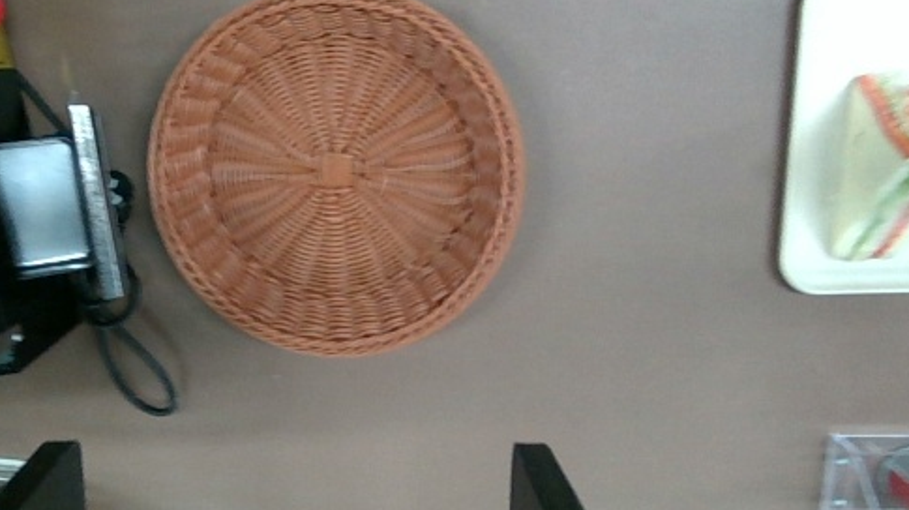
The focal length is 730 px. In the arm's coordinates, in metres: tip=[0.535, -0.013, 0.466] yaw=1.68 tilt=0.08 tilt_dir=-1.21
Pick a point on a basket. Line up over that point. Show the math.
Basket: pixel (336, 162)
Spot straight below the gripper: (379, 183)
Error right in the image ~ -0.035 m
Error up in the image ~ 0.018 m
Image right, in the arm's axes = (cos(yaw), sin(yaw)) = (cos(1.68), sin(1.68)) = (-0.109, 0.994)
Image up, in the arm's axes = (-sin(yaw), cos(yaw)) = (-0.994, -0.109)
Move = error right * image right + error up * image up = -0.035 * (-0.109, 0.994) + 0.018 * (-0.994, -0.109) = (-0.014, -0.037) m
Target = tip + move = (0.535, -0.013) + (-0.014, -0.037) = (0.521, -0.050) m
Length of the move = sqrt((-0.014)**2 + (-0.037)**2) = 0.040 m
Already lined up (within 0.02 m)? 0.040 >= 0.02, so no
